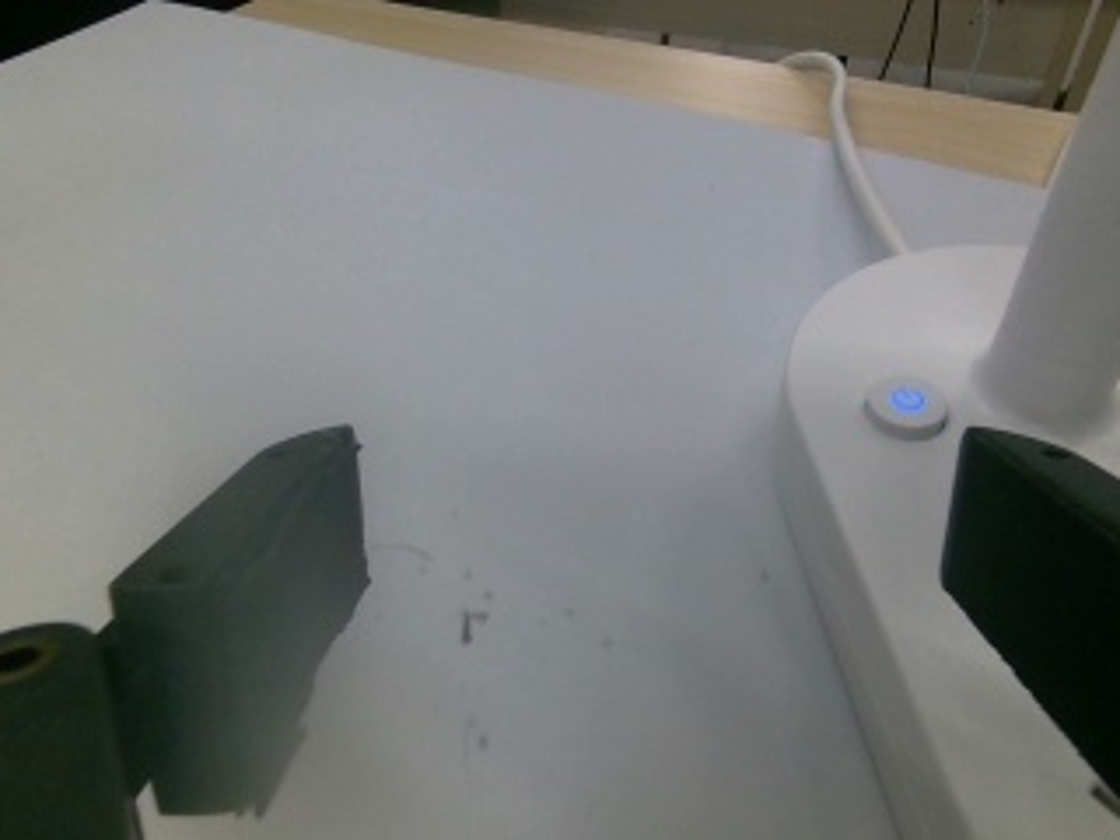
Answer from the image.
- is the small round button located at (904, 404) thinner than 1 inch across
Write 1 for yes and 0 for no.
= 1
